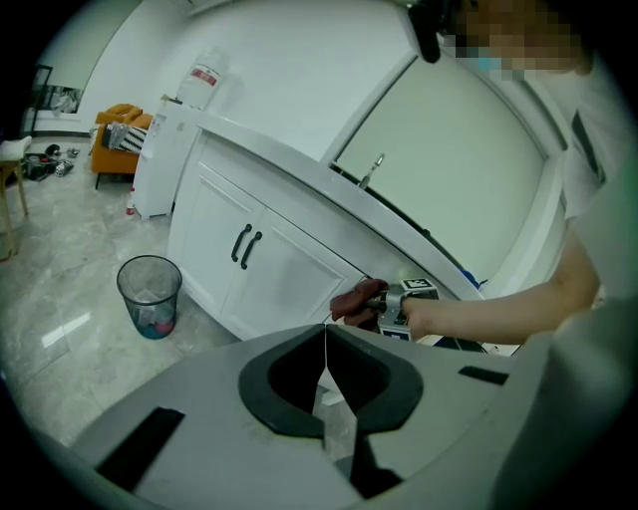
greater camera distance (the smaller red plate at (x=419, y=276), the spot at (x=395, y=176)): Smaller red plate not visible
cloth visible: Yep
